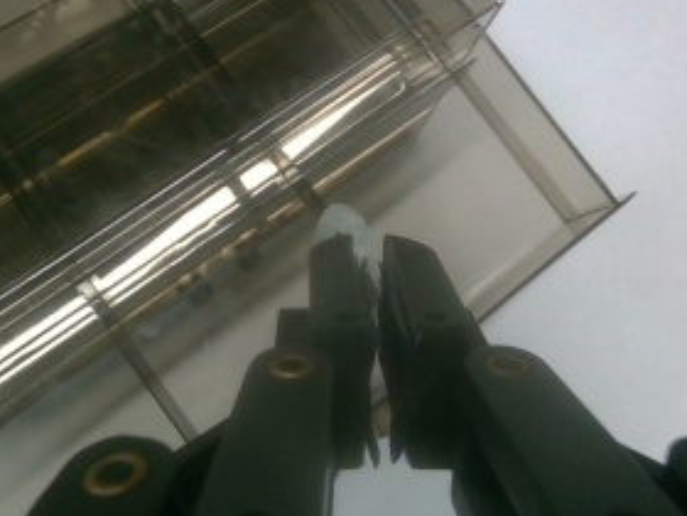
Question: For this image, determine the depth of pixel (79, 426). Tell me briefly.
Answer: It's 0.219 meters away.

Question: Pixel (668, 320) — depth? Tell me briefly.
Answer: Roughly 0.266 meters from the viewpoint.

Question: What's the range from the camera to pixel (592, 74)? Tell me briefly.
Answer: That's 0.286 meters.

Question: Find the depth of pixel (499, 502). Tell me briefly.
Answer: Around 0.064 meters.

